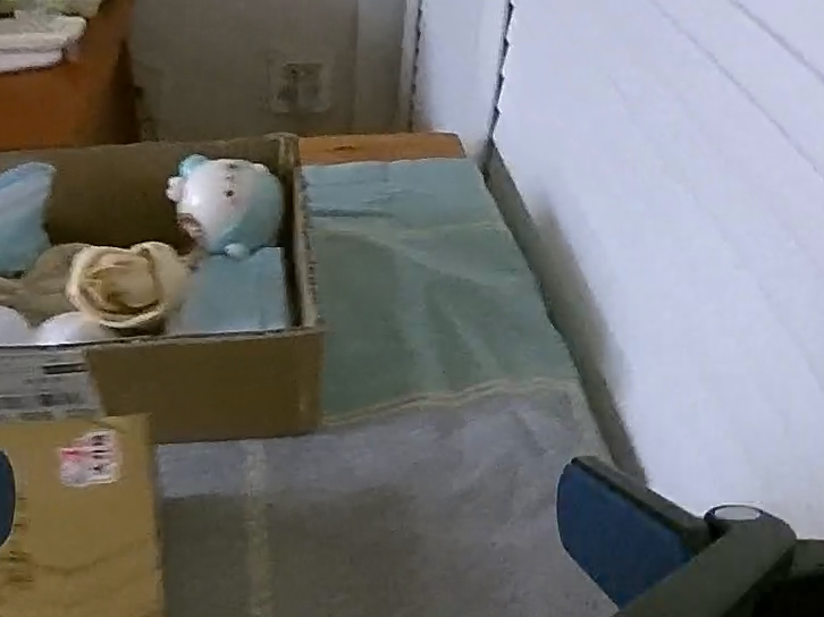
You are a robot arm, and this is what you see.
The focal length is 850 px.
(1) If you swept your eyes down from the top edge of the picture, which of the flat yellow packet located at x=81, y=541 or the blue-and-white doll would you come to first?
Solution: the blue-and-white doll
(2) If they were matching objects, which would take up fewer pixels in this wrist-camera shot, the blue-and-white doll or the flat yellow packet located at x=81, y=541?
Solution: the blue-and-white doll
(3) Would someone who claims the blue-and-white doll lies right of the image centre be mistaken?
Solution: yes
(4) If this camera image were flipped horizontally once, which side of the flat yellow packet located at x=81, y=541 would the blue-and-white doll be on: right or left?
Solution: left
